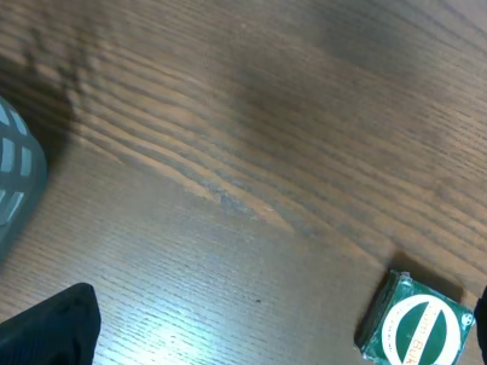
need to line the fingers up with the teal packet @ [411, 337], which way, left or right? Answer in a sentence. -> Aligning the TCP with the teal packet @ [411, 337] requires a shift to the right.
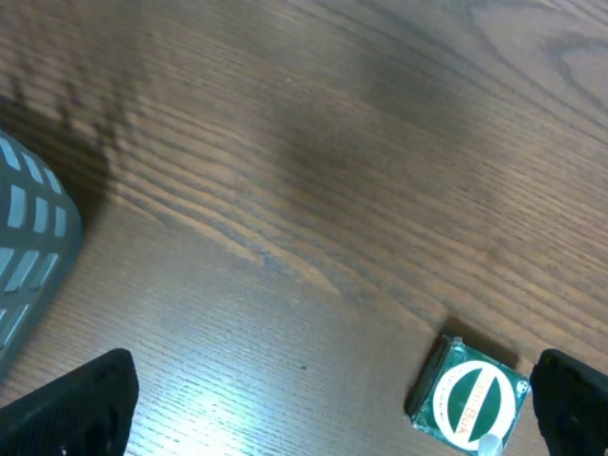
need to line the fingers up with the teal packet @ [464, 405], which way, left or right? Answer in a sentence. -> Aligning the TCP with the teal packet @ [464, 405] requires a shift to the right.
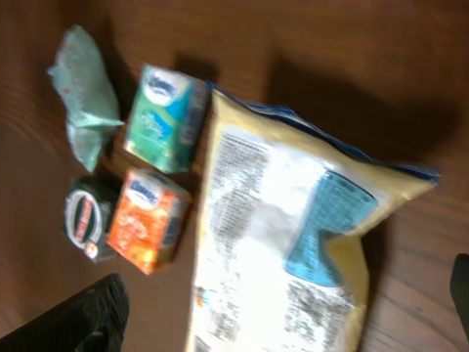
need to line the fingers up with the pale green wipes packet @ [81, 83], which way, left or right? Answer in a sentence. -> Aligning the TCP with the pale green wipes packet @ [81, 83] requires a shift to the left.
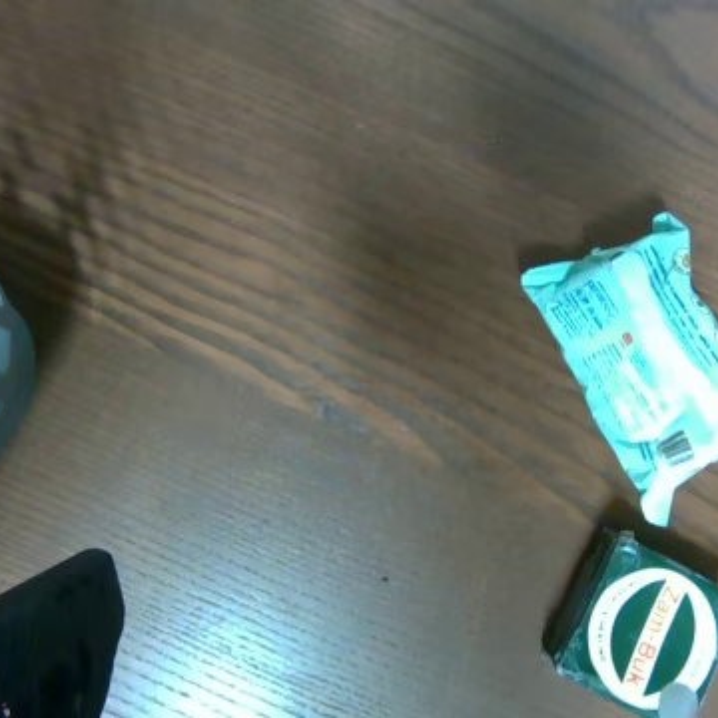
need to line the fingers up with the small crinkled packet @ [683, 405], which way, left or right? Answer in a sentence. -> Aligning the TCP with the small crinkled packet @ [683, 405] requires a shift to the right.
